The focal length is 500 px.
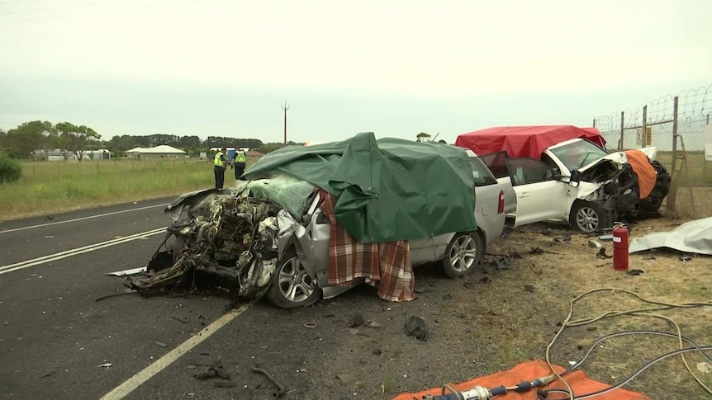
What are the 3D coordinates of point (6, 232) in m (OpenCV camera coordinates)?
(-7.38, 0.68, 10.46)

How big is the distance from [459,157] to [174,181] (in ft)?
61.5

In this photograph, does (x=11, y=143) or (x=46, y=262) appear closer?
(x=46, y=262)

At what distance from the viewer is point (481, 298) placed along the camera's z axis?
5746 mm

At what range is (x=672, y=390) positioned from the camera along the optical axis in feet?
11.3

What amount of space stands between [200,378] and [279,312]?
1493mm

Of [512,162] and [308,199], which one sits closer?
[308,199]

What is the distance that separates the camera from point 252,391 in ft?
11.5

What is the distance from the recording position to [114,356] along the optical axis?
404 centimetres

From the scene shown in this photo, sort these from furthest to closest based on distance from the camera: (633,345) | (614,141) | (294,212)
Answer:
(614,141) > (294,212) > (633,345)

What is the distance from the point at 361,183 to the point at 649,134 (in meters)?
11.5

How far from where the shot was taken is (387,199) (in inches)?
221

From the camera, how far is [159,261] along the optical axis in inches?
239

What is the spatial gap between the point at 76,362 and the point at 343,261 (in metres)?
2.57

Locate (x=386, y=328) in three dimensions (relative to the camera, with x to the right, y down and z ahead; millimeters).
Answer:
(298, 1239, 4770)

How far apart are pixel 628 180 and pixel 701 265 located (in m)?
3.64

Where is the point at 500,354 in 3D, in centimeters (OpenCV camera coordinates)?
(121, 129, 414)

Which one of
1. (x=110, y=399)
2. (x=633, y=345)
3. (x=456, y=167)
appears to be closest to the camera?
(x=110, y=399)

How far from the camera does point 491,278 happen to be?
666 cm

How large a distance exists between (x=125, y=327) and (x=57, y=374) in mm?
971

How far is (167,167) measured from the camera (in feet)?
108

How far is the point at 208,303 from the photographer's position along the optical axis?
211 inches
